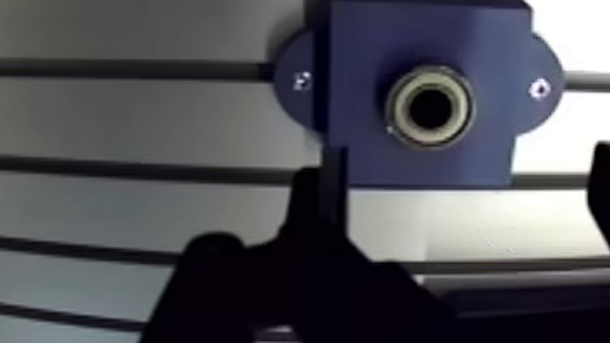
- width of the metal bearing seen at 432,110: 3 centimetres
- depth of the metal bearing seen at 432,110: 24 centimetres
